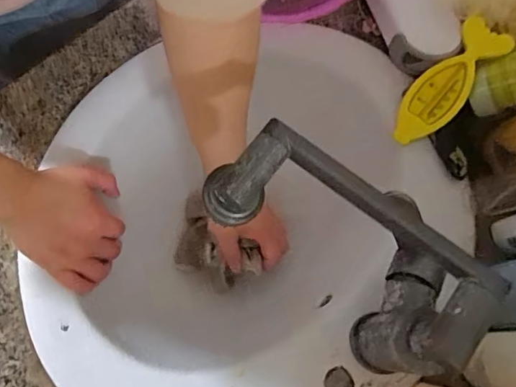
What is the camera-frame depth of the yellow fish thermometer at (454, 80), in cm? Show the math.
Edge pixels: (495, 31), (398, 142)
Real size across the view ≈ 15.6 cm
Size in the image = √((495 - 398)² + (142 - 31)²) = 147 px
Focal length ≈ 470 px
Distance from the camera = focal length · real size / size in the image = 470 · 15.6 / 147 = 49.9 cm
